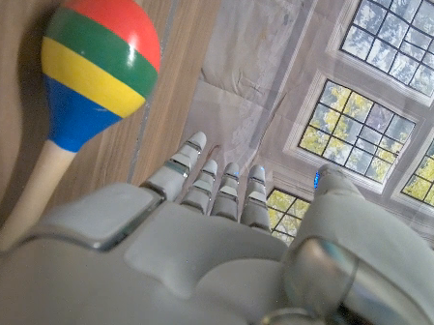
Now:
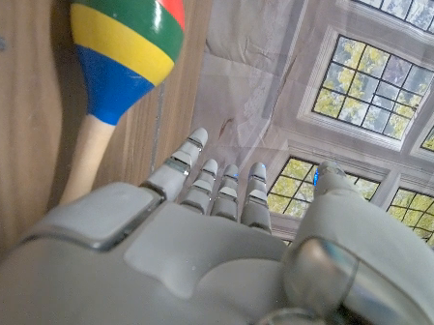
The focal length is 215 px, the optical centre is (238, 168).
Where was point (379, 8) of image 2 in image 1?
[364, 60]
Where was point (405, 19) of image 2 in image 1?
[388, 73]
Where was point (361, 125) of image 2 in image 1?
[344, 165]
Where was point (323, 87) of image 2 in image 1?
[309, 125]
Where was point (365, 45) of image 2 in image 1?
[351, 92]
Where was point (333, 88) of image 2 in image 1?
[319, 127]
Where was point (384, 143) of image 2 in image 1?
[366, 185]
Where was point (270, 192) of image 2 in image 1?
hidden
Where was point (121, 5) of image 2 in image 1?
[90, 44]
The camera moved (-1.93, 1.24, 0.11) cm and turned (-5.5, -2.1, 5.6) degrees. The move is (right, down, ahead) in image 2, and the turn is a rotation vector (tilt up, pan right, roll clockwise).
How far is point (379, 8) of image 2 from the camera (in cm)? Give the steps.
In image 1: (364, 60)
Lens distortion: small, but non-square pixels can throw off triangulation
Depth by eye: about 47.8 cm
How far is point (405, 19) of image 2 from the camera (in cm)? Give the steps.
In image 1: (388, 73)
Lens distortion: small, but non-square pixels can throw off triangulation
Depth by eye: about 48.8 cm
